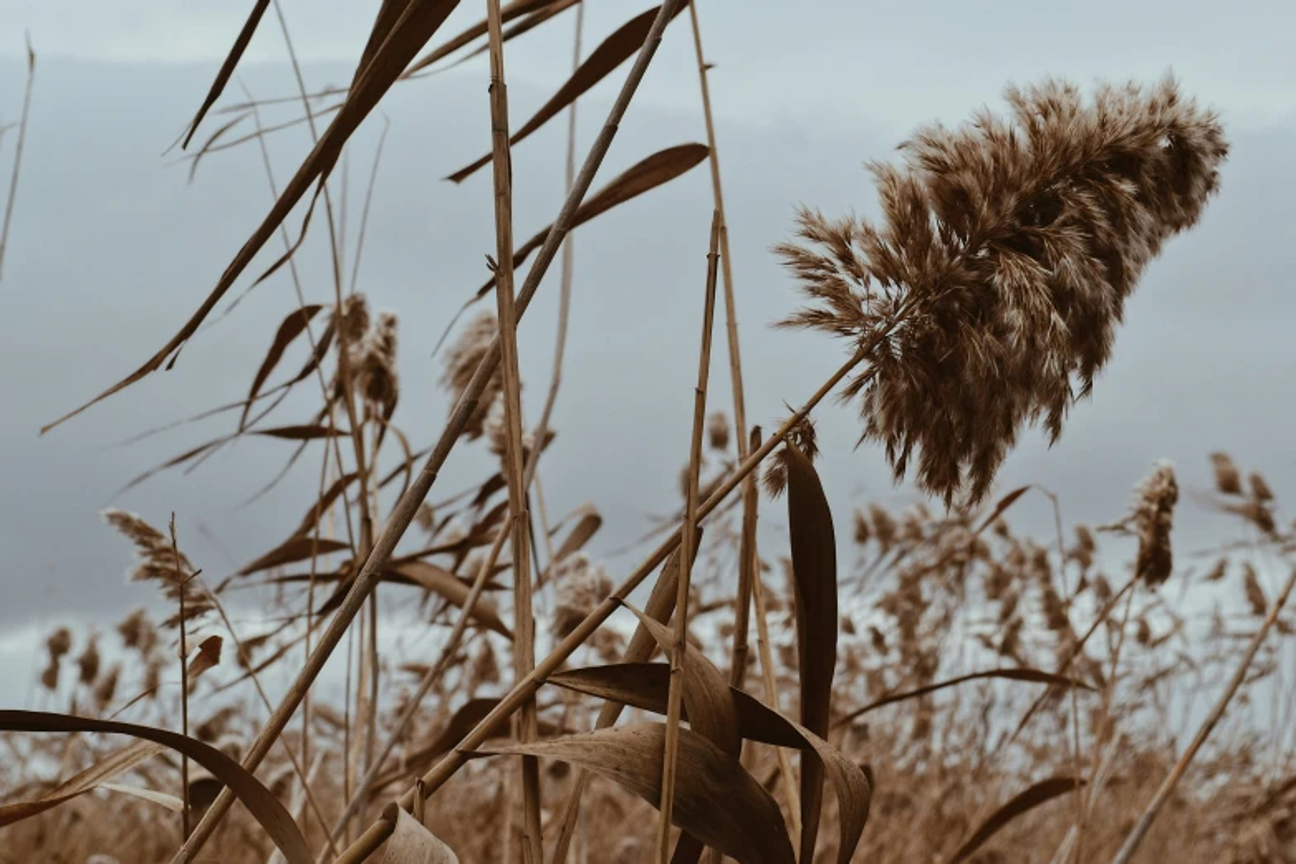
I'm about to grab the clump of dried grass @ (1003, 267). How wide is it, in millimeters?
167 millimeters
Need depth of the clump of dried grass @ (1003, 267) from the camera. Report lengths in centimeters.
96.8 centimeters
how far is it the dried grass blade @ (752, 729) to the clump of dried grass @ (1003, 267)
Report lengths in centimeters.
28.0 centimeters
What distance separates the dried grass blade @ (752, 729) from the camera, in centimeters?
98.1 centimeters
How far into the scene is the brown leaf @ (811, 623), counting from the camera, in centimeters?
98.1 centimeters
